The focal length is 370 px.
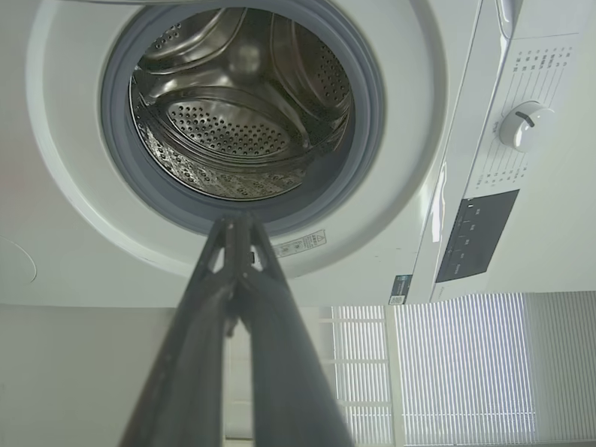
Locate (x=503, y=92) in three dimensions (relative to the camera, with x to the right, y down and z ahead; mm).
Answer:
(232, -150, 442)

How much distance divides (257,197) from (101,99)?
25.7cm

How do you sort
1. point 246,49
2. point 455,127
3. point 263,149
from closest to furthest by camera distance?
point 455,127, point 246,49, point 263,149

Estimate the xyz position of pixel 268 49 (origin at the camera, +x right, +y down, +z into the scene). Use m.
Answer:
(-0.060, -0.358, 0.739)

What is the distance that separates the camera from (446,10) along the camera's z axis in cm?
37.7

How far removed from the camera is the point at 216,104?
80.3 cm

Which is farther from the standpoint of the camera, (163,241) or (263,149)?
(263,149)

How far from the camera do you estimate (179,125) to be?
82.5cm

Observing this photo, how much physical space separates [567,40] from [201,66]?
607mm

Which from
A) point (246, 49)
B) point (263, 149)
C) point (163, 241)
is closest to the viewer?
point (163, 241)

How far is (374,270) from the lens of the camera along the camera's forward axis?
57.9cm

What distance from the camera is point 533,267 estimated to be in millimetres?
668

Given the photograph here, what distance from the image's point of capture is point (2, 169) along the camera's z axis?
42.9 cm

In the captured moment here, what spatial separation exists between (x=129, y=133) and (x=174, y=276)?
0.232 m

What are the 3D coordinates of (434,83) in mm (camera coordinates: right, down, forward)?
(151, -157, 427)

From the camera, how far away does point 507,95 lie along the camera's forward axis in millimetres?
446

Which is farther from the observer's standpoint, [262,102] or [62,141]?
[262,102]

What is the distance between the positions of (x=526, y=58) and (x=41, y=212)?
2.076 ft

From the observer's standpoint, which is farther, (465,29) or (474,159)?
(474,159)

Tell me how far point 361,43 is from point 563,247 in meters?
0.488

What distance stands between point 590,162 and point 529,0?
0.268m

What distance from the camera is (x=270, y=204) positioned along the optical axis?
555 millimetres

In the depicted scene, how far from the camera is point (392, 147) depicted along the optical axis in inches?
18.73
